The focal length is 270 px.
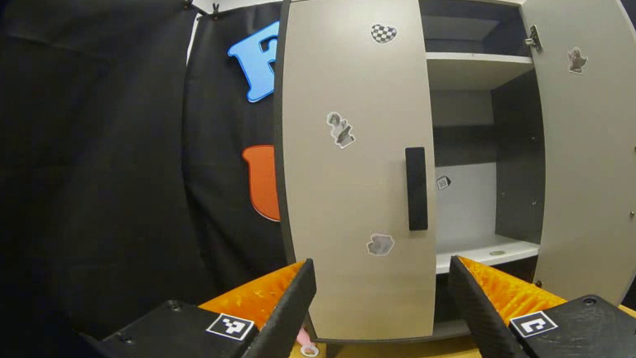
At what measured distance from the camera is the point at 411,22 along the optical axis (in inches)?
14.35

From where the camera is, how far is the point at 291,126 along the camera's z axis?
429 mm

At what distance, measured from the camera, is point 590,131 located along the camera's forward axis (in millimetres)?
226

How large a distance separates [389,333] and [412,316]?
0.071 metres

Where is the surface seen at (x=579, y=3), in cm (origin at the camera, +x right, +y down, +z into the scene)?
(36.3, -28.9, 15.3)

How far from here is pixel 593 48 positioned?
0.169 metres

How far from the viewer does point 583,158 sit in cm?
25.1

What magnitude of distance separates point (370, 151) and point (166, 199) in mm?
762

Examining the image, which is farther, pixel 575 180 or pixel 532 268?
pixel 532 268

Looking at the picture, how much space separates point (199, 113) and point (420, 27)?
867mm

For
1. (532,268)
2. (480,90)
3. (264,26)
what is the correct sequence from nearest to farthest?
(532,268) → (480,90) → (264,26)

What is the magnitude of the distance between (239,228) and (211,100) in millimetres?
564

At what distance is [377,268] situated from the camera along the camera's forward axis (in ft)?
1.436

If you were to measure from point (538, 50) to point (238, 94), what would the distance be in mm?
973

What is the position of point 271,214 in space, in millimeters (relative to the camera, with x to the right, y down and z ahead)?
(-180, 151, 985)

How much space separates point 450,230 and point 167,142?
0.984 meters

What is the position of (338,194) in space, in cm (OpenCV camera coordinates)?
(3.2, 2.8, 43.0)

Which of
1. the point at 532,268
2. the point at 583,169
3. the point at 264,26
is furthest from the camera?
the point at 264,26

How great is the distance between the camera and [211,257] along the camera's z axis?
3.267ft

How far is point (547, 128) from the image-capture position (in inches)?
13.38

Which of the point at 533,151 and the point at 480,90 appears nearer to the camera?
the point at 533,151

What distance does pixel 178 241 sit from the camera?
0.847m

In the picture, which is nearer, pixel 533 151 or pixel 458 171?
pixel 533 151
